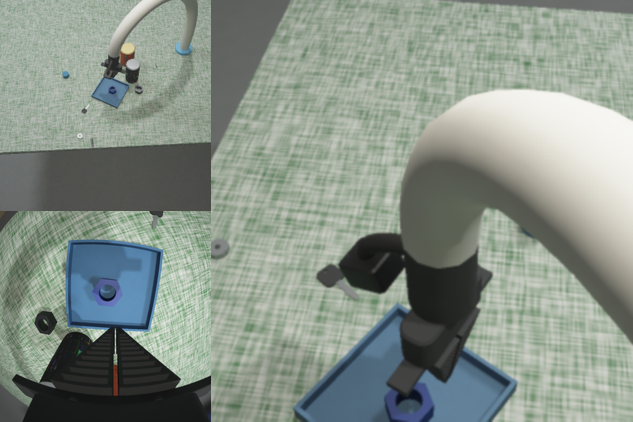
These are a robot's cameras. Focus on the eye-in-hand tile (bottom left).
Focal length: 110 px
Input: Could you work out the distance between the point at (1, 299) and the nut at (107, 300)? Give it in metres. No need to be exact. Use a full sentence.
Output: The distance of the point at (1, 299) from the nut at (107, 300) is about 0.27 meters.
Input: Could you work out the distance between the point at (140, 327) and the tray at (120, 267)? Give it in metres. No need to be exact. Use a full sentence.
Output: The distance of the point at (140, 327) from the tray at (120, 267) is about 0.11 meters.
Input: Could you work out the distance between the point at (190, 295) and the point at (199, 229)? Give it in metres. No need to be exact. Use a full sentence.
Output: The distance of the point at (190, 295) from the point at (199, 229) is about 0.15 meters.
